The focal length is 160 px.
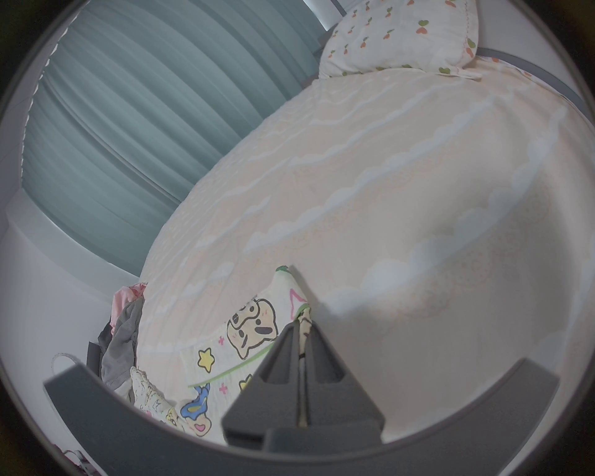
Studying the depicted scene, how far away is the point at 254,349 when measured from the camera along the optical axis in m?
0.092

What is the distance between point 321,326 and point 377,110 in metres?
0.240

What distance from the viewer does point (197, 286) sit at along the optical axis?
0.598ft

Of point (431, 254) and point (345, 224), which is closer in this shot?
point (431, 254)

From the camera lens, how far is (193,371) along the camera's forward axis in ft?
0.348

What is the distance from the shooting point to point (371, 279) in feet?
0.256

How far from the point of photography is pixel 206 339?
12.4 centimetres

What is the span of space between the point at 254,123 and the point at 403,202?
48.01 inches

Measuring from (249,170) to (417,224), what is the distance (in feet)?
0.931

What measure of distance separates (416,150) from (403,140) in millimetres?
21

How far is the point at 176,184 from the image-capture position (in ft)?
3.554

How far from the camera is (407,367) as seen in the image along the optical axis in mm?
48

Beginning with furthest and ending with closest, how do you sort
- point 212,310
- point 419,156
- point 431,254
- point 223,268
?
1. point 223,268
2. point 212,310
3. point 419,156
4. point 431,254

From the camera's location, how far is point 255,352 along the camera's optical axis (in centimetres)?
9.0

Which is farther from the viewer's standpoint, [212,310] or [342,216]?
[212,310]

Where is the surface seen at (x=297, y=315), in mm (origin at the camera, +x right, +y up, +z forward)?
(0, -44, 86)

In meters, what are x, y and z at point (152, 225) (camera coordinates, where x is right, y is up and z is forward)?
(-1.457, 0.127, 1.260)

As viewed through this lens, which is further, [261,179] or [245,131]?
[245,131]

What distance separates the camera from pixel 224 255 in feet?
0.589

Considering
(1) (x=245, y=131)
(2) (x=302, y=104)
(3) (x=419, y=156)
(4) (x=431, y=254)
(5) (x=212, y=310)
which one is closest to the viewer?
(4) (x=431, y=254)

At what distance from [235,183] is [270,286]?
0.253 meters

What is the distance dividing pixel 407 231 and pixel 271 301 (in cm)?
9.5

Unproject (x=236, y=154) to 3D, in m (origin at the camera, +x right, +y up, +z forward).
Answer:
(-0.237, 0.325, 0.555)
